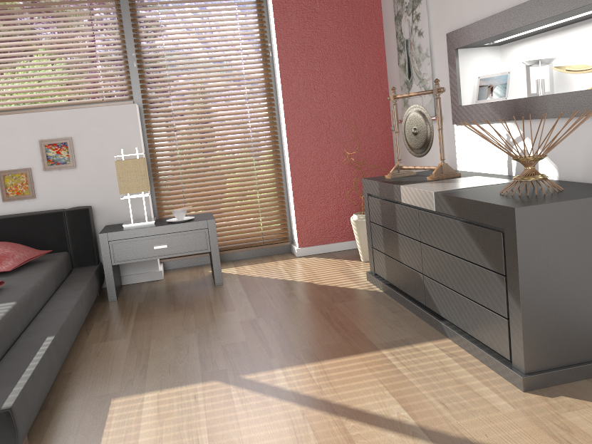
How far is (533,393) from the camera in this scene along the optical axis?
2033 millimetres

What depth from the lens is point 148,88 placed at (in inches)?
179

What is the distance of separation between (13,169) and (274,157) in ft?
5.79

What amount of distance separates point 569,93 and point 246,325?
1797 mm

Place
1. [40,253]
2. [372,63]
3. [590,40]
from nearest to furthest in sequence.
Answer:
1. [590,40]
2. [40,253]
3. [372,63]

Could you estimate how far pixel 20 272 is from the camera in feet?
11.4

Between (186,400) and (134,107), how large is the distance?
2.48m

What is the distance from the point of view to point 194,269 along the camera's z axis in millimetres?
4621

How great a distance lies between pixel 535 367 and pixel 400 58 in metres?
2.72

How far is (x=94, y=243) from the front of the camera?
13.5 feet

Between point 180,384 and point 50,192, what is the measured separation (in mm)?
2247

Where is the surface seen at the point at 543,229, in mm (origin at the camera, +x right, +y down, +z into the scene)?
(800, 25, 2011)

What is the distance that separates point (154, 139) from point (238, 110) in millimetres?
640

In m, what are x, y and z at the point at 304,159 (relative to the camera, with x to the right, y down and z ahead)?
(0.06, -0.46, 4.58)

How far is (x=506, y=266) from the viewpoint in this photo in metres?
2.08

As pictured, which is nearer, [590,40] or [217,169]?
[590,40]

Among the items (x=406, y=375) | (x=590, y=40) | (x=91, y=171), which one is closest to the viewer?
(x=406, y=375)

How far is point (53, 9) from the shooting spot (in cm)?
431

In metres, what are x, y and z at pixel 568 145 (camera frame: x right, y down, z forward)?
(1.13, -0.32, 2.58)

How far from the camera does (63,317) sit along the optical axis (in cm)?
291

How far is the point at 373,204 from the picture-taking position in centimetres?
348

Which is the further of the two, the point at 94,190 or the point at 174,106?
the point at 174,106
